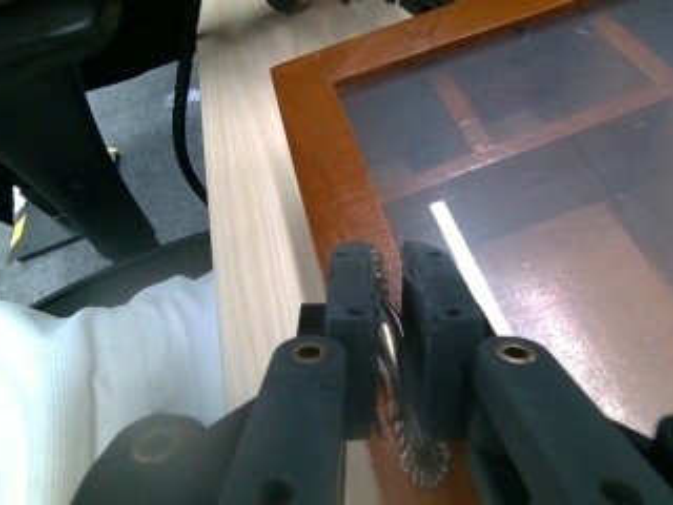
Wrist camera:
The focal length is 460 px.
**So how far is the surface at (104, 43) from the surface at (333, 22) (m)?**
About 0.157 metres

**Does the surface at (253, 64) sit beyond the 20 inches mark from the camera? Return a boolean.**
False

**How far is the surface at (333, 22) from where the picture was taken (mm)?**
About 328 millimetres

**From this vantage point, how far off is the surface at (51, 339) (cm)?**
About 28.1 centimetres

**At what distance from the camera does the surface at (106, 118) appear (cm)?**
About 162.4 centimetres

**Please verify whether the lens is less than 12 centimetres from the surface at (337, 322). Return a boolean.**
True

